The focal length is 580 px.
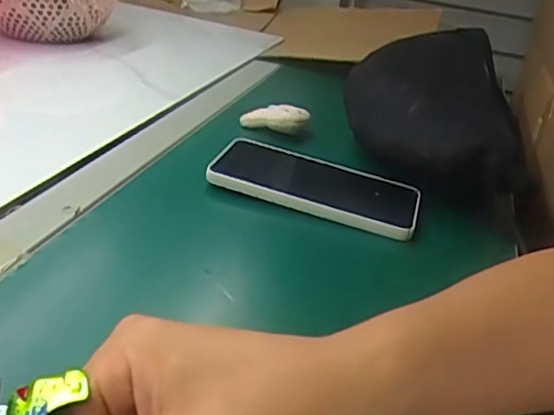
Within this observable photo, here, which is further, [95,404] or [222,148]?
[222,148]

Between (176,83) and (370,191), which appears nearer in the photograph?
(370,191)

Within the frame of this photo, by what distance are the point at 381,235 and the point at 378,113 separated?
0.116m

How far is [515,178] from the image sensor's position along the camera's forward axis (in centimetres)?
45.5

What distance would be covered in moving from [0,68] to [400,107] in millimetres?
488

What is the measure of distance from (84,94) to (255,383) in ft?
2.252

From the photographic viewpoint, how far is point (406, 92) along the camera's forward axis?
49.4 cm

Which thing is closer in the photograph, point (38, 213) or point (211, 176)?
point (38, 213)

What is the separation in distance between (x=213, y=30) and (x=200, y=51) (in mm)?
113

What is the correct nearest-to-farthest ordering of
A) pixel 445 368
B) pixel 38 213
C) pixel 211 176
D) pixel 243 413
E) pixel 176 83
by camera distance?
pixel 243 413
pixel 445 368
pixel 38 213
pixel 211 176
pixel 176 83

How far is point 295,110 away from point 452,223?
0.192 metres

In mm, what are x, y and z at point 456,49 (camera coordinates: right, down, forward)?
(205, -181, 662)

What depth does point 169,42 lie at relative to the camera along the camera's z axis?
3.756 feet

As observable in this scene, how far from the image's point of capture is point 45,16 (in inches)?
27.58

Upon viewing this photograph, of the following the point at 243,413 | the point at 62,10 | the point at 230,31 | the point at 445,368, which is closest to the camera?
the point at 243,413

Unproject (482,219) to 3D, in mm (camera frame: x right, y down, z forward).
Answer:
(170, 10, 479)

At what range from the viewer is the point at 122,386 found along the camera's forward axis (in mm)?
186

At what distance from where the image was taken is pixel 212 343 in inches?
7.70

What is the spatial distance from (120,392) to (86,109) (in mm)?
683

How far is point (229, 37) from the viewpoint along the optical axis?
1.012 meters

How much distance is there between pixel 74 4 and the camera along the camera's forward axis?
2.321ft

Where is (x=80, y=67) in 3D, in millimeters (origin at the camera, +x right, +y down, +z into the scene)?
(-256, -183, 758)

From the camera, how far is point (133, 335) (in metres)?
0.192
